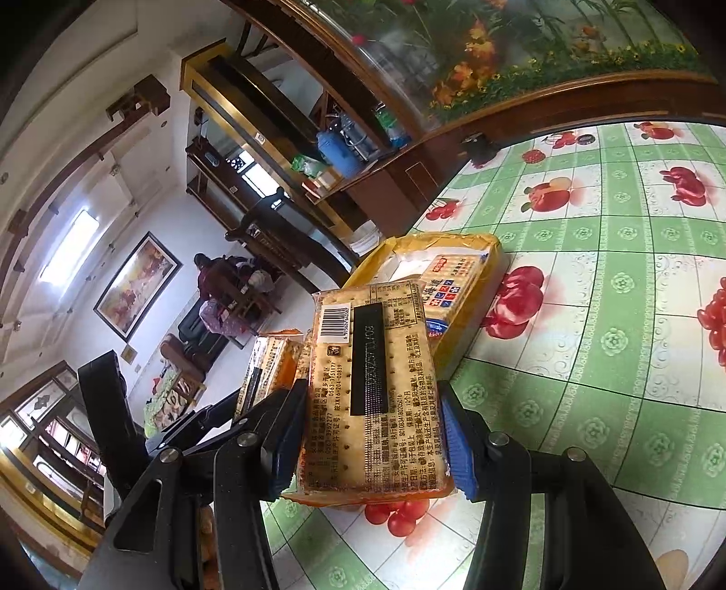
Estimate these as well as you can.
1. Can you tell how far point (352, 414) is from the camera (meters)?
0.103 meters
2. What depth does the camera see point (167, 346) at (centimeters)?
347.6 centimeters
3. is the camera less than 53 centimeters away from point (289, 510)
Yes
